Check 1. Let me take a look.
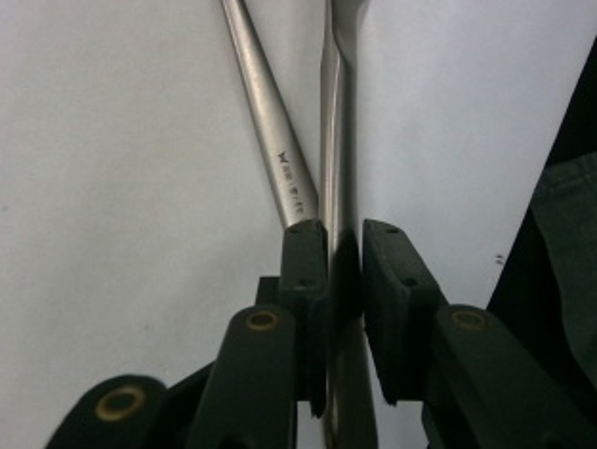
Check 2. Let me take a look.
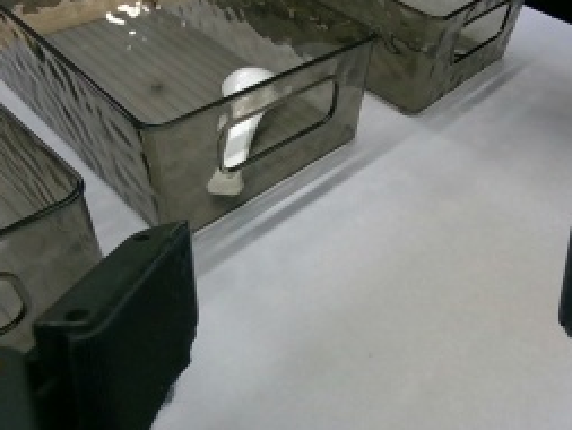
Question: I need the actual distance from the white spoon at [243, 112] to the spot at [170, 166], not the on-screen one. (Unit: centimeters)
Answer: 4.3 centimeters

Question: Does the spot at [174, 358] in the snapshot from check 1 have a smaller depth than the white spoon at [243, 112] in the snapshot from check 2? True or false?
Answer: true

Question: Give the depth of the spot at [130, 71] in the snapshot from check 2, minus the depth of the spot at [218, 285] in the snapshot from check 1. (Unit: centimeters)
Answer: 25.1 centimeters

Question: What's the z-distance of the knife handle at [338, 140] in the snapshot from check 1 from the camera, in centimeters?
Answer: 11.6 centimeters

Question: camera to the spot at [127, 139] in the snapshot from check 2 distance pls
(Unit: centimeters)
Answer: 22.8 centimeters

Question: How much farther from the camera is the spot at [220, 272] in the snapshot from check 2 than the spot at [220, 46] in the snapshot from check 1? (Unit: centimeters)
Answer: 12.2 centimeters

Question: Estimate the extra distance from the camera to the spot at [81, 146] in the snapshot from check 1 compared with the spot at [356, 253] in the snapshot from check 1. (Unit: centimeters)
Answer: 2.7 centimeters

